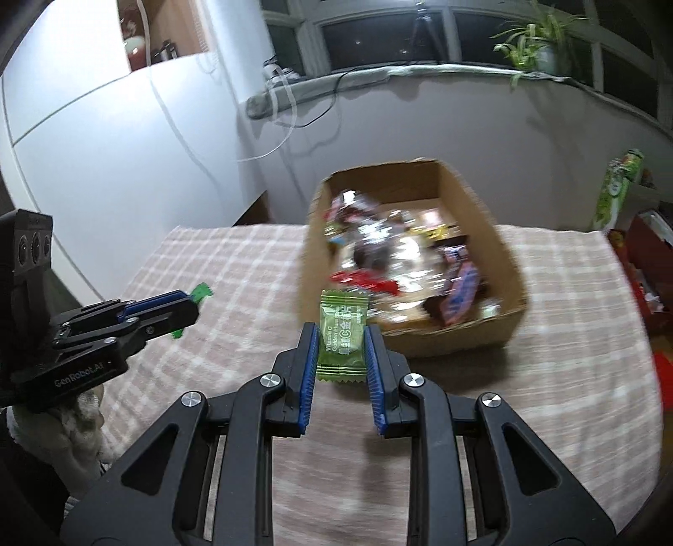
Of the pair pixel (131, 253) and the pale green candy located at (343, 336), the one farther out is pixel (131, 253).
Looking at pixel (292, 452) and pixel (408, 188), the one further back is pixel (408, 188).
From the viewpoint of this photo, pixel (243, 306) is 281 mm away.
In the real scene, pixel (377, 479) and the pale green candy located at (343, 336) are separated by 116 mm, point to point.
Of pixel (324, 369) and pixel (406, 400), the one nearer the lens is pixel (406, 400).
Pixel (377, 479) is at a depth of 130 mm.
Measured in 3D, the distance from pixel (292, 452) to pixel (406, 400) is 140 mm.
distance from pixel (131, 253) to pixel (324, 369) is roughly 520 mm
